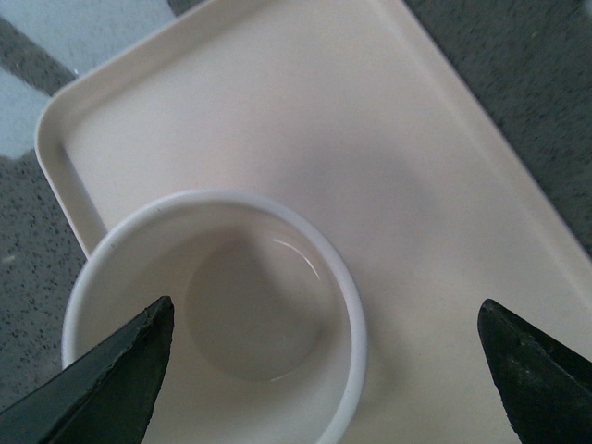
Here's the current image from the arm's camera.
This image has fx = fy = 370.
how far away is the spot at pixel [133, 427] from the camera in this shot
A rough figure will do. 8 centimeters.
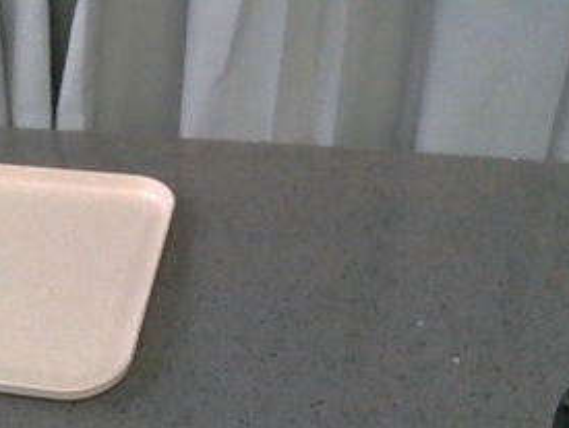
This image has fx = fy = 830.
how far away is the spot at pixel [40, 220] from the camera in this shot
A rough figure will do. 56 centimeters.
